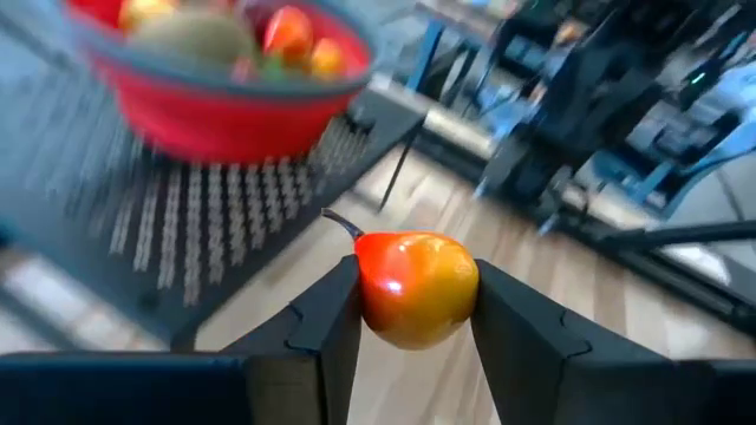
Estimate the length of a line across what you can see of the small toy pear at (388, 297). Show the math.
Physical span ≈ 2.5 cm
Opposite edges: (380, 336), (404, 231)
Span in the image = √((404 − 380)² + (336 − 231)²) = 108 px
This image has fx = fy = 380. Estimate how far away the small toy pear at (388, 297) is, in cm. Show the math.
Depth = focal length × physical span ÷ span in the image = 380 × 2.5 ÷ 108 = 8.8 cm
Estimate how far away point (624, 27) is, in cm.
29.4
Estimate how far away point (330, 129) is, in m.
0.318
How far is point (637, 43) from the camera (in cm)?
29.5
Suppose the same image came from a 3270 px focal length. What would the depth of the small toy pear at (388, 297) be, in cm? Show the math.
Depth = focal length × physical span ÷ span in the image = 3270 × 2.5 ÷ 108 = 75.7 cm
